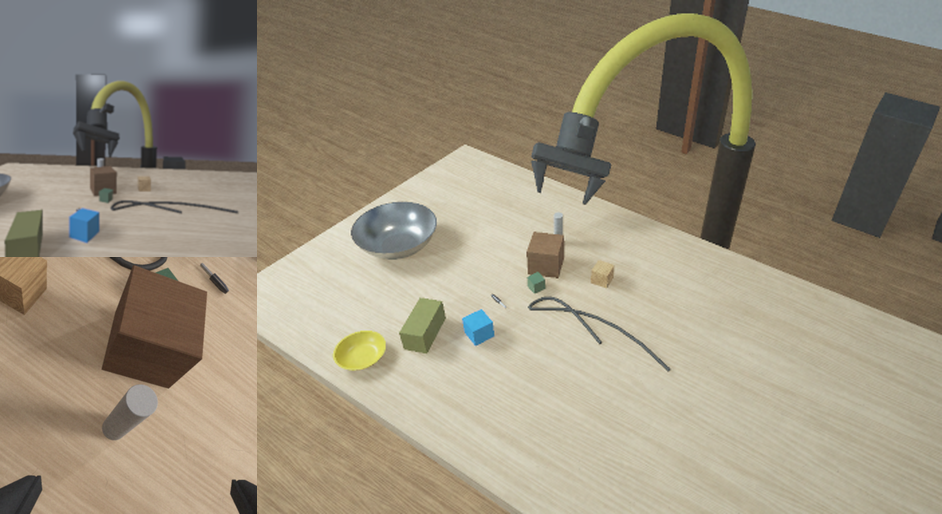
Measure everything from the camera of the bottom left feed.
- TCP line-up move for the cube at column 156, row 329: 1.3 cm right / 6.3 cm up
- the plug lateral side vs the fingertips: Right
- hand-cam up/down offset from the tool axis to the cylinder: 2.4 cm up
